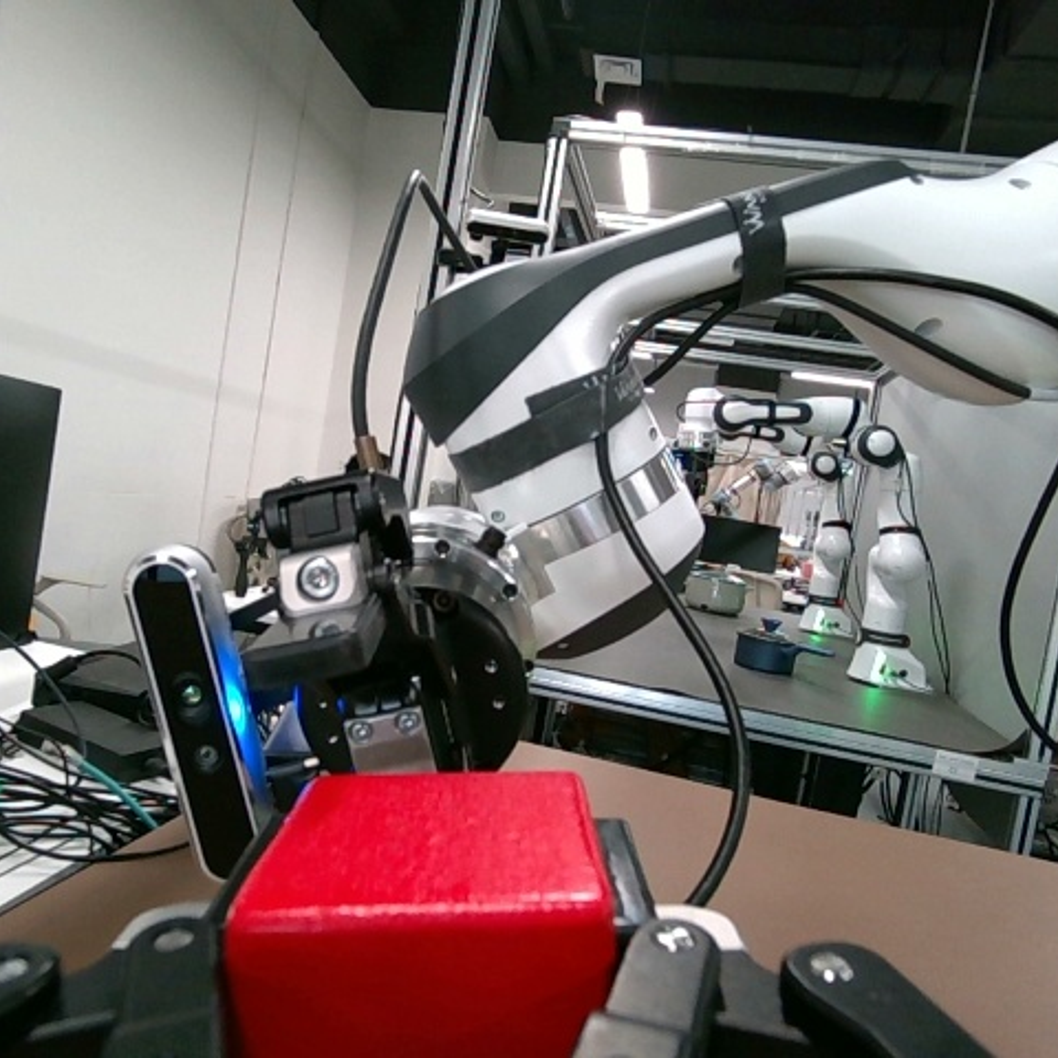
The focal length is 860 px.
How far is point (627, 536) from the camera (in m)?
0.402
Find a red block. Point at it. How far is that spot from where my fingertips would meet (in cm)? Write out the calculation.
Where the fingertips would meet: at (445, 862), depth ≈ 16.4 cm
Red block: at (419, 913), depth ≈ 11.1 cm
Ahead = object depth − fingertip depth = 11.1 − 16.4 = -5.3 cm
Right of the fingertips ≈ 0.0 cm
Down from the fingertips ≈ -1.3 cm
Distance = √(ahead² + right² + down²) = √((-5.3)² + 0.0² + (-1.3)²) = 5.5 cm
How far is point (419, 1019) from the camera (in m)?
0.111
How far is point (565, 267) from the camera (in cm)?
41.2
